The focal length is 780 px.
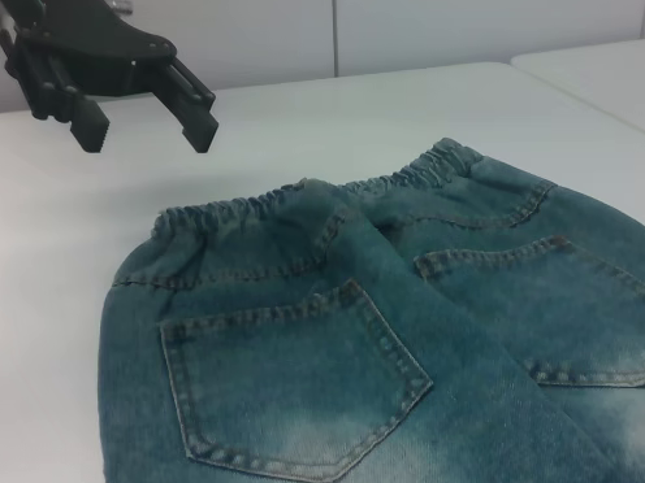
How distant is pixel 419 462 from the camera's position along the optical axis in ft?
1.079

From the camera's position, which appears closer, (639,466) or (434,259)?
(639,466)

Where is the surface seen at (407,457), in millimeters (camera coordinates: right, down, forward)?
(36, 92, 332)

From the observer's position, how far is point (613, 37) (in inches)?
35.60

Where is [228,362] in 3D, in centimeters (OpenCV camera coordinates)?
(-4.8, 6.2, 40.2)

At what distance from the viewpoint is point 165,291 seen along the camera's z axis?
46.1 cm

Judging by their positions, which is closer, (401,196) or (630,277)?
(630,277)

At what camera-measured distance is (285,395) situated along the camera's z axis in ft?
1.236

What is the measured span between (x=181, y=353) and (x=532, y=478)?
18.9 centimetres

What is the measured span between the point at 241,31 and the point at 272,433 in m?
0.527

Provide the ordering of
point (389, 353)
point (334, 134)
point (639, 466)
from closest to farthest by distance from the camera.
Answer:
point (639, 466) → point (389, 353) → point (334, 134)

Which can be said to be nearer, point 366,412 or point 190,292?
point 366,412

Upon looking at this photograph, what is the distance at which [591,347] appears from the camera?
1.304 feet

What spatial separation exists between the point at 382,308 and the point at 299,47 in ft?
1.498

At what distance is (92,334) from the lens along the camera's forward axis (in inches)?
17.10

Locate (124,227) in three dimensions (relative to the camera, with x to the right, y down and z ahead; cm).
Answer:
(-13.5, -0.9, 54.7)

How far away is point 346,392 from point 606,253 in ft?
0.663

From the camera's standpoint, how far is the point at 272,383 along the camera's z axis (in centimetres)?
38.5

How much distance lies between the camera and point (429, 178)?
22.95 inches

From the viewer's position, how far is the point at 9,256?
51.7 centimetres

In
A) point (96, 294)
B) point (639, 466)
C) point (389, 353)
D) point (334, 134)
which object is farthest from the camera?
point (334, 134)

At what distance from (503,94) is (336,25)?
7.24 inches

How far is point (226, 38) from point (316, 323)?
44.7cm
